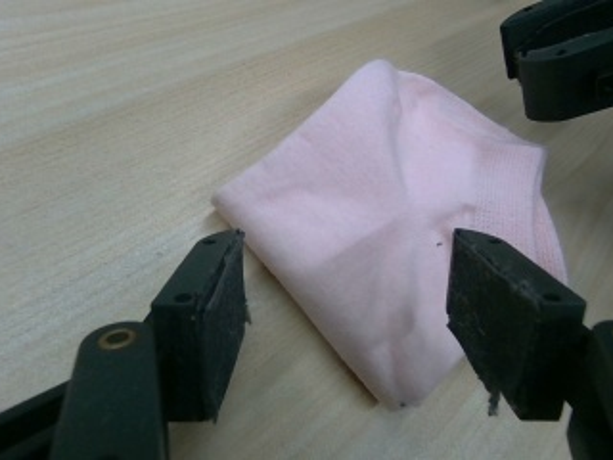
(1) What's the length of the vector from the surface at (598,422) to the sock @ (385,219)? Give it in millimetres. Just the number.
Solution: 65
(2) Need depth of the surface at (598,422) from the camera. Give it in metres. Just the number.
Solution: 0.059
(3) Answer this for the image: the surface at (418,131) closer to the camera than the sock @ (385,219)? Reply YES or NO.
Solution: NO.
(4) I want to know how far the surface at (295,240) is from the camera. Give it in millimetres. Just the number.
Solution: 119
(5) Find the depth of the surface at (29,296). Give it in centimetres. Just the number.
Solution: 10.4
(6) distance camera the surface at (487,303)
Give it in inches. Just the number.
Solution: 3.1
